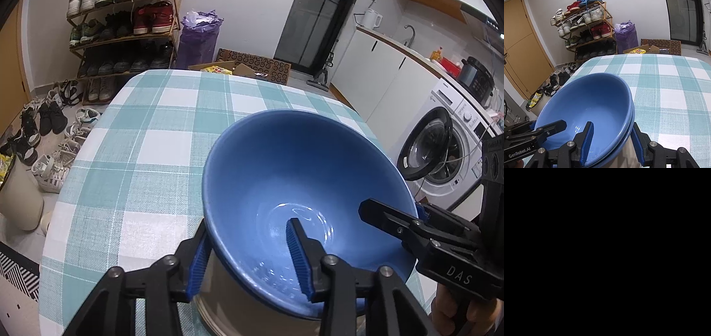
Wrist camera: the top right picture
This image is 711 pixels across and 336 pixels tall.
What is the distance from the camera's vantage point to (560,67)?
6.678 feet

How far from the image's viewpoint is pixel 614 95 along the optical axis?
0.174 metres

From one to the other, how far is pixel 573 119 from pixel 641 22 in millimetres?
1202

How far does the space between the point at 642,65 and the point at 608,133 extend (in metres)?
0.331

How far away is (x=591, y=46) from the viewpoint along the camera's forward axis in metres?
1.309

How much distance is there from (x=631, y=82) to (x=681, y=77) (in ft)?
0.615

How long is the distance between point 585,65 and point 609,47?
2.407 feet

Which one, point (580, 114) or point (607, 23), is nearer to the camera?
point (580, 114)

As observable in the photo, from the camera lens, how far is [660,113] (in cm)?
21.8

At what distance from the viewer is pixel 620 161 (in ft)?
0.461

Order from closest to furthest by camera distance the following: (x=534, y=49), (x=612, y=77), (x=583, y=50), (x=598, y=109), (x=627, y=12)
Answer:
(x=612, y=77) → (x=598, y=109) → (x=627, y=12) → (x=583, y=50) → (x=534, y=49)

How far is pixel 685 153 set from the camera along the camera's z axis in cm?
4.7

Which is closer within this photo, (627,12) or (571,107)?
(571,107)

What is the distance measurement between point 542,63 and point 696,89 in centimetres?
224.2

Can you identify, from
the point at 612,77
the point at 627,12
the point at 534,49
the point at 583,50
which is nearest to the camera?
the point at 612,77

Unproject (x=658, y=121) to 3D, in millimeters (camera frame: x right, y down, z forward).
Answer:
(118, 84, 204)

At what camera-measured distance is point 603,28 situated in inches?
37.94

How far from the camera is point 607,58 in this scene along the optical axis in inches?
21.66

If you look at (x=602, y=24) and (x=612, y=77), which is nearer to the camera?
(x=612, y=77)

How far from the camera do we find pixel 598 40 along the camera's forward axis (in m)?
1.064

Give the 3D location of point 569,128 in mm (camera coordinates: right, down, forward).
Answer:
(-78, 88, 182)

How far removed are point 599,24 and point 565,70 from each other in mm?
904

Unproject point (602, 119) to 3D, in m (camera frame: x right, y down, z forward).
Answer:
(-0.011, 0.067, 0.183)
